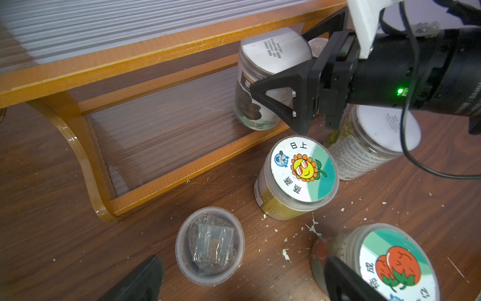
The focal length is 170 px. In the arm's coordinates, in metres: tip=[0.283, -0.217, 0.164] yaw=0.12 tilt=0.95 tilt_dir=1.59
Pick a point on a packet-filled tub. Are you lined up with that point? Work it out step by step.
Packet-filled tub: at (209, 242)
Spot straight below the gripper: (229, 257)
Error right in the picture ≈ -0.021 m
Error up in the picture ≈ 0.013 m
Picture right, in the arm's axes = (cos(yaw), sin(yaw)) = (cos(0.12), sin(0.12)) = (0.993, 0.120)
Picture up, in the arm's axes = (-sin(yaw), cos(yaw)) = (-0.120, 0.993)
Move = error right × picture right + error up × picture up = -0.021 × (0.993, 0.120) + 0.013 × (-0.120, 0.993) = (-0.022, 0.010) m
Goal = tip + move = (0.283, -0.217) + (-0.022, 0.010) = (0.261, -0.207) m
Length of the move = √((-0.022)² + 0.010²) = 0.024 m
Lined up (within 0.02 m)? 0.024 ≥ 0.02, so no
